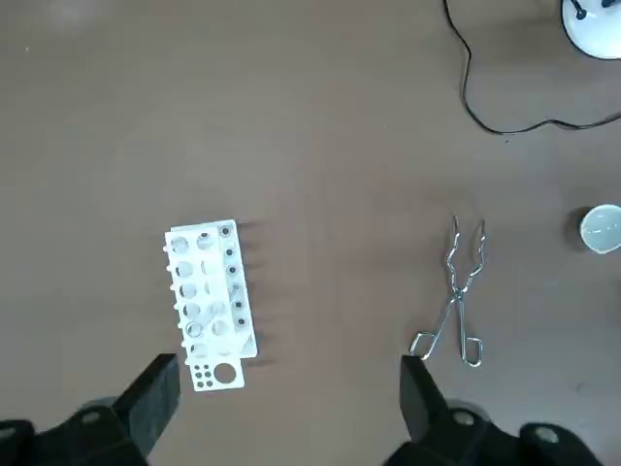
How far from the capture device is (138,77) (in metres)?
0.551

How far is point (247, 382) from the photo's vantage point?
2.018 feet

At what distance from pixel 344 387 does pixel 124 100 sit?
1.836ft

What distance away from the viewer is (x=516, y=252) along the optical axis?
0.558 meters

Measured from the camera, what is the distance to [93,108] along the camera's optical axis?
1.845 ft

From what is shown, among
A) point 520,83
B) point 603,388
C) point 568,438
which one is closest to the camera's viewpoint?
point 568,438

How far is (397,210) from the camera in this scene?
0.559m

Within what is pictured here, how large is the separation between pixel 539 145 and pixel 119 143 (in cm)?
61.7

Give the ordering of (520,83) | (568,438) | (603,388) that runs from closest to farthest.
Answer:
(568,438) → (520,83) → (603,388)

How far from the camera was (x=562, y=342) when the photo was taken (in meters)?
0.575

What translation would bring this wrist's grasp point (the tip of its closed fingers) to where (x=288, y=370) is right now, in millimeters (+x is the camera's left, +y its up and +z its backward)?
(30, -163, -451)

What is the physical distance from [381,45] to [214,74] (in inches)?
9.52

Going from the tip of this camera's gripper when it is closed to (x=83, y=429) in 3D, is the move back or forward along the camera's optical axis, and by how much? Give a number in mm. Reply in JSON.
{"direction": "back", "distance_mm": 64}

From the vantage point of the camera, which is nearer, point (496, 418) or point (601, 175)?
point (601, 175)

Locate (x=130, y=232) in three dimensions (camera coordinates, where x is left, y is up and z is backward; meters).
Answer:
(0.285, 0.009, -0.588)

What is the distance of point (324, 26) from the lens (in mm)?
526

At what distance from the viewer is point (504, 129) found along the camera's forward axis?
0.533m

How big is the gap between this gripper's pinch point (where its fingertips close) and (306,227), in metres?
0.420

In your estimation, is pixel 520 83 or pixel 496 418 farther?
pixel 496 418

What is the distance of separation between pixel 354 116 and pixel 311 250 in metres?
0.208

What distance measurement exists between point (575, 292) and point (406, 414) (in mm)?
569

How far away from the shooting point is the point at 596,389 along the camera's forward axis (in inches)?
22.97

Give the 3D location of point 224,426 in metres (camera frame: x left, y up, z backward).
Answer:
(0.147, -0.317, -0.630)

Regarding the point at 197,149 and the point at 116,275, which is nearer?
the point at 197,149

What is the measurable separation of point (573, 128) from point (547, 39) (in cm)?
12.8

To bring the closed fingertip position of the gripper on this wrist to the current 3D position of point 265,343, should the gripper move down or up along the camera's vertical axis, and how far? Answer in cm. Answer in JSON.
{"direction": "down", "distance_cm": 11.7}

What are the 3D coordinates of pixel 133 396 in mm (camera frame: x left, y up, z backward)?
(52, -46, -108)
